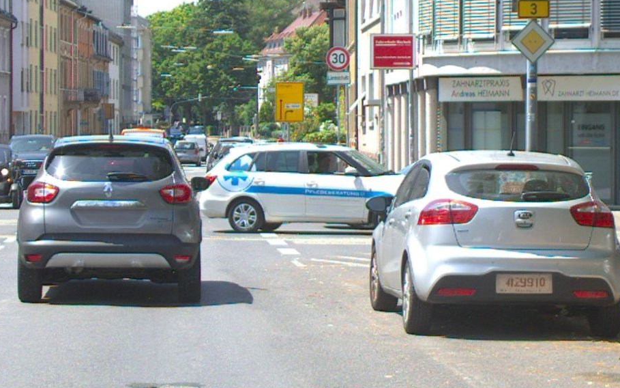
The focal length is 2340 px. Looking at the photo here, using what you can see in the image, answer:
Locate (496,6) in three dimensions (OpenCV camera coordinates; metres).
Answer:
(3.89, -3.88, 48.94)

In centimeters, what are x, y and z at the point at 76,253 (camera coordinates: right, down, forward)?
(-212, 54, 2118)

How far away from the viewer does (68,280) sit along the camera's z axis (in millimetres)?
21782

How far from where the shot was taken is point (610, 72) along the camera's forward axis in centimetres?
4795

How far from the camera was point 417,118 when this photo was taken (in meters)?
60.9

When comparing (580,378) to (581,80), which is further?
(581,80)

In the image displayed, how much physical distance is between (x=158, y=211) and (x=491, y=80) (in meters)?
29.7

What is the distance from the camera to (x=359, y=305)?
2226cm

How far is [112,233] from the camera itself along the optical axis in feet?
69.6

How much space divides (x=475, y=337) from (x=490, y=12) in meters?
30.9

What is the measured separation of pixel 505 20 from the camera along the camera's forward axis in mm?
48767

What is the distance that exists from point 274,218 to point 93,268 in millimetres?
18139

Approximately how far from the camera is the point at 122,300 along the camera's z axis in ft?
73.6

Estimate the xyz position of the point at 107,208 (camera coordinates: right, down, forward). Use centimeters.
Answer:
(-184, 12, 2121)

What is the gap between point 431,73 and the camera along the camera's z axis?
53.5 metres

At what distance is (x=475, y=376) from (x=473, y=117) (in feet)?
118

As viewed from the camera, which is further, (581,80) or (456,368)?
(581,80)

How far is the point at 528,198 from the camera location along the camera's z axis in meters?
18.7

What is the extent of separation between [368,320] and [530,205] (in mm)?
2690

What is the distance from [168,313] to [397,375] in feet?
18.5
